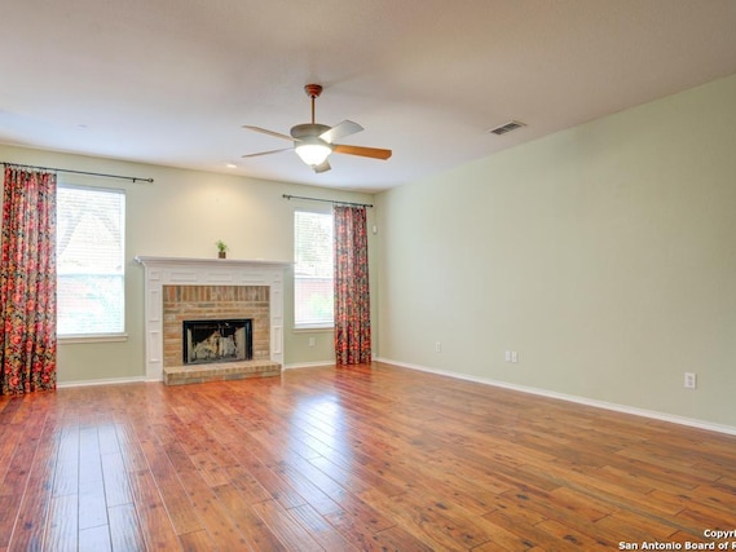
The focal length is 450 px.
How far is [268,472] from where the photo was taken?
2815 millimetres

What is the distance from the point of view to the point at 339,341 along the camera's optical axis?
286 inches

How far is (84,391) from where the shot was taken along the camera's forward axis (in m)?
5.29

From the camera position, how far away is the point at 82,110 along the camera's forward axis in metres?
4.28

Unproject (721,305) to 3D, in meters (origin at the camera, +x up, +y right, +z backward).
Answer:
(-0.24, 2.86, -3.65)

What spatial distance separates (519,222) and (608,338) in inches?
64.5

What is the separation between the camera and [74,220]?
5.67 m

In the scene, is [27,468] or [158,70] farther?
[158,70]

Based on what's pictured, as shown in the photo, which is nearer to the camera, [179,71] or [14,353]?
[179,71]

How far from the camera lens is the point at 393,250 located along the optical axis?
7.40 m

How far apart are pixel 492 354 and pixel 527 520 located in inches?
138

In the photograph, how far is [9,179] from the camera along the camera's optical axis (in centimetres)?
523

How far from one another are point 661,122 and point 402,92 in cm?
234

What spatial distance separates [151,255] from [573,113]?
529cm

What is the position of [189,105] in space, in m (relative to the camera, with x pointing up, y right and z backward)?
(1.56, -1.63, -4.16)

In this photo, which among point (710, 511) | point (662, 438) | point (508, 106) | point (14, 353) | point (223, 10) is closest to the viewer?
point (710, 511)

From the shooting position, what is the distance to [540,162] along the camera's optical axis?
5.10 m

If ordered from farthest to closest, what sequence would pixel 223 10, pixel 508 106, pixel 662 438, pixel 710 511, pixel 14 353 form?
pixel 14 353 > pixel 508 106 > pixel 662 438 > pixel 223 10 > pixel 710 511

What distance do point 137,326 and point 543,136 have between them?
18.0ft

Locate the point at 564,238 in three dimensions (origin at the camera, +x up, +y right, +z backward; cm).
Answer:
(40, 210, -484)

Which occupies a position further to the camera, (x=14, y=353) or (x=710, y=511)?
(x=14, y=353)

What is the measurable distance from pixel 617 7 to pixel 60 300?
625 cm

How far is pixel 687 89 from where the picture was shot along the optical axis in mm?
3852
